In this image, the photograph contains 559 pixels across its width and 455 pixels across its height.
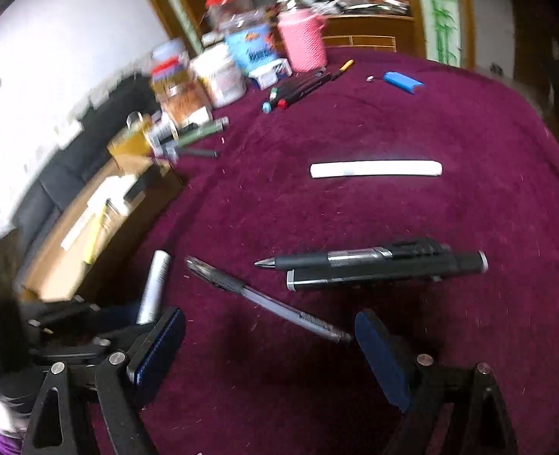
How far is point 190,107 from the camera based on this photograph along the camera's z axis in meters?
0.353

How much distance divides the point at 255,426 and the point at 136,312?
0.442 ft

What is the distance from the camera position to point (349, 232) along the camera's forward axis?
0.574 feet

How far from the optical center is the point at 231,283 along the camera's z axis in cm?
16.6

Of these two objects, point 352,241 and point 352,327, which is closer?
point 352,327

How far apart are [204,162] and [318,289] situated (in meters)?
0.226

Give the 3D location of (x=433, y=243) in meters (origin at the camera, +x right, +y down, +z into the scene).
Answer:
(0.110, 0.009, 0.141)

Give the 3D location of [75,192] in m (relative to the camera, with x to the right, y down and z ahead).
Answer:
(-1.035, -0.206, 0.855)

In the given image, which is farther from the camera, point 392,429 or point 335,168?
point 335,168

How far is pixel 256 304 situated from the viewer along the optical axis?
6.27 inches

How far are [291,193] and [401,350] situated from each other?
0.168 metres

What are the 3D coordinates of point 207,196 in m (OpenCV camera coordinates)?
(-0.077, -0.034, 0.245)

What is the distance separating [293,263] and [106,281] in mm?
207

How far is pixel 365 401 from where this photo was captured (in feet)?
0.339

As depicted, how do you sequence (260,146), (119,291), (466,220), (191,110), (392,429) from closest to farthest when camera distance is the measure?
(392,429) < (466,220) < (119,291) < (260,146) < (191,110)

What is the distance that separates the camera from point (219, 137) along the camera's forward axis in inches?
12.65

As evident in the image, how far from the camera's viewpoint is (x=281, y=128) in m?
0.290

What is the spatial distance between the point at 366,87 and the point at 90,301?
19.11 inches

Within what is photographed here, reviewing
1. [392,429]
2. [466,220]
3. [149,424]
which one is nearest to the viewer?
[392,429]

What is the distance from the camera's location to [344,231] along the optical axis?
177mm

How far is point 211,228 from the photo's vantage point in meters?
0.215

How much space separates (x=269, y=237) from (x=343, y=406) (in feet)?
0.448
